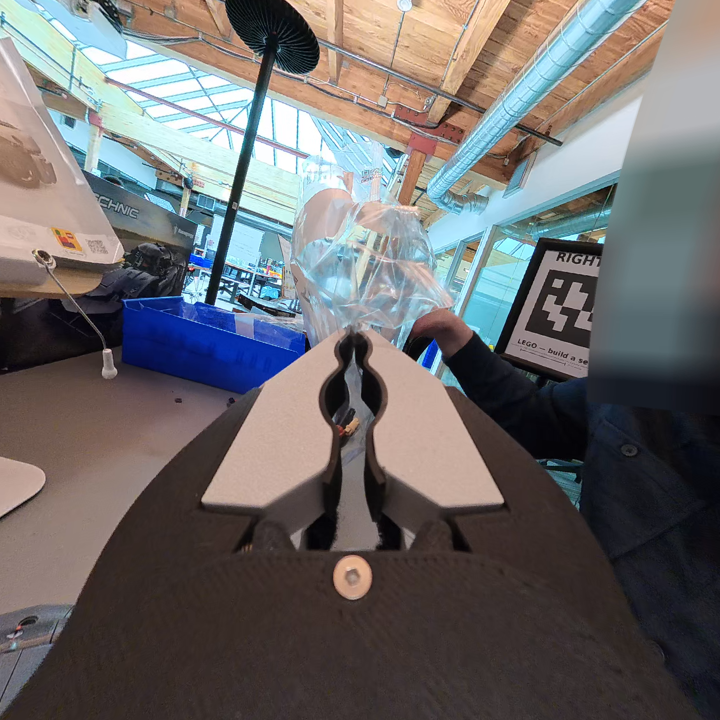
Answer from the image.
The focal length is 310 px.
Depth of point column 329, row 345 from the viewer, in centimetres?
about 11.5 cm

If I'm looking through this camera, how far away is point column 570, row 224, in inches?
about 140.0 in

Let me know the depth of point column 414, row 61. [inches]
about 130.9 in

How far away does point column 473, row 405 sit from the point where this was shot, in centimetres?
about 8.9 cm

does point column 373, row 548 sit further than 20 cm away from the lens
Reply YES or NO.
YES

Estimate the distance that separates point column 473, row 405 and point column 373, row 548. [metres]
about 0.269 m

